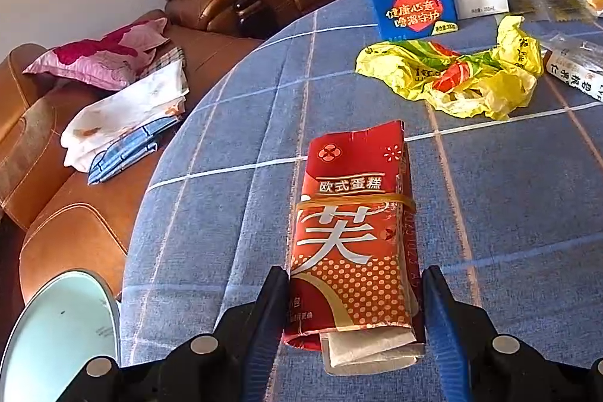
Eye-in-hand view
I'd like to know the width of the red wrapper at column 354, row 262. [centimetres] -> roughly 4.2 centimetres
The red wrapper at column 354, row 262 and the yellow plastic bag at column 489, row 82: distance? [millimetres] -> roughly 132 millimetres
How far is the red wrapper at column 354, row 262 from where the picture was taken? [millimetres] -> roughly 115 millimetres
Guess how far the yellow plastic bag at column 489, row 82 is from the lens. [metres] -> roughly 0.188 metres
